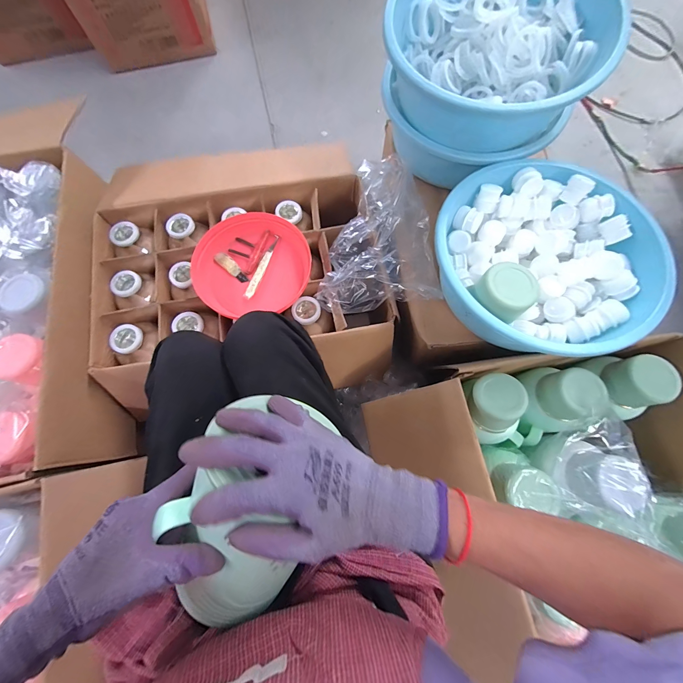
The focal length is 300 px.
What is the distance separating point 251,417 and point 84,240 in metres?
0.66

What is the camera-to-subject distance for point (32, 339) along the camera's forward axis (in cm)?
55.9

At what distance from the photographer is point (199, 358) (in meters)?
0.39

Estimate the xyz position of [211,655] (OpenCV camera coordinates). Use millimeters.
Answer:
(-110, 266, 258)

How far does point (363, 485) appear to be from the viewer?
22.9 centimetres

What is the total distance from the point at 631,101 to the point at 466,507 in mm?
1598

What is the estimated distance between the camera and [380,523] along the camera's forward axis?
0.723 feet

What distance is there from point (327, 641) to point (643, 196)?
4.798ft

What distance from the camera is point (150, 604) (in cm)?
33.7

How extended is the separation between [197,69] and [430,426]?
1.47m

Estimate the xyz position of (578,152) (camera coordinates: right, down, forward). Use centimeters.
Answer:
(84.0, -67.1, 107.7)

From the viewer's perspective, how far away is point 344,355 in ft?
2.09

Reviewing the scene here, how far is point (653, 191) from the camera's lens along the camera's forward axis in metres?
0.99

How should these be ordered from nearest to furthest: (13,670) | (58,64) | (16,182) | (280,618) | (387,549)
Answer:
(13,670) < (280,618) < (387,549) < (16,182) < (58,64)

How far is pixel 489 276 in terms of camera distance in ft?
1.52

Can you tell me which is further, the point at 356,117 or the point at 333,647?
the point at 356,117

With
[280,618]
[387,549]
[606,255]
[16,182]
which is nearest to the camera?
[280,618]

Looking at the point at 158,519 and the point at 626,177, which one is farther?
the point at 626,177

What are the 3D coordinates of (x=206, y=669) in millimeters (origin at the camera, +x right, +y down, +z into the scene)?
(-110, 266, 246)

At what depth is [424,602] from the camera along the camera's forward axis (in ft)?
1.20

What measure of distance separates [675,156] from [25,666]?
5.562 feet

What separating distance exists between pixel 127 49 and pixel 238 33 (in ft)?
1.33

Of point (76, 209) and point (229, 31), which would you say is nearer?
point (76, 209)
